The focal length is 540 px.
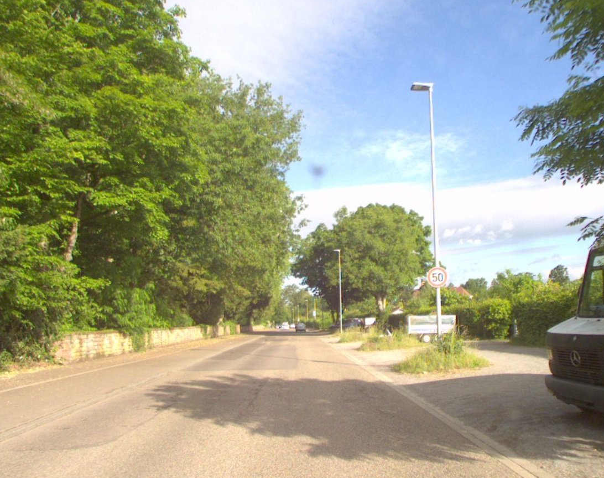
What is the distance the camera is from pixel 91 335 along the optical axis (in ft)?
73.9

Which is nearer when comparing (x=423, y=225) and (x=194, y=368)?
(x=194, y=368)

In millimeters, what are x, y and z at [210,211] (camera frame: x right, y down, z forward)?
(-5066, -1382, 30434)

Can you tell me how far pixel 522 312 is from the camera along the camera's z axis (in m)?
22.0

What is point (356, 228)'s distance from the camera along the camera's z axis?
178 ft

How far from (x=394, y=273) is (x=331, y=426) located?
1874 inches

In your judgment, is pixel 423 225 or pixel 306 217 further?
pixel 423 225

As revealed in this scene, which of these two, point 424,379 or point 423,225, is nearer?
point 424,379

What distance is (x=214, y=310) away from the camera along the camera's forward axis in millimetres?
57262

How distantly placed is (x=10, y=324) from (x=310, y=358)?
10.00 meters

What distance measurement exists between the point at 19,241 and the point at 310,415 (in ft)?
27.1

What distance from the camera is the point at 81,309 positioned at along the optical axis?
23339 mm

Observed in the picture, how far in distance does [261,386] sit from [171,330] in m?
27.6

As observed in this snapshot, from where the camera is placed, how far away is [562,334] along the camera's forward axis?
6845 mm

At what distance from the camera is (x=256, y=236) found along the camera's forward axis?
147 feet

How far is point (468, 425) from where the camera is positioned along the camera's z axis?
6796mm

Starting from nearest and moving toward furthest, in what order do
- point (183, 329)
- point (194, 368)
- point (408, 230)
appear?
point (194, 368) → point (183, 329) → point (408, 230)

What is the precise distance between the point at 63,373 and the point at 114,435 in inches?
319

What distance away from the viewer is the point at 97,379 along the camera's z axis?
12.0 meters

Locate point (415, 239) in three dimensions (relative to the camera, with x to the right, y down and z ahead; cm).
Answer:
(1312, 32, 6262)

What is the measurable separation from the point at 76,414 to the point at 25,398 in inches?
62.8

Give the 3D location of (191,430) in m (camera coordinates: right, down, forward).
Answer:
(-1.38, 2.37, 6.47)

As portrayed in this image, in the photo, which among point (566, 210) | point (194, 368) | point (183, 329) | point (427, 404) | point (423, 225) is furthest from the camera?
point (423, 225)
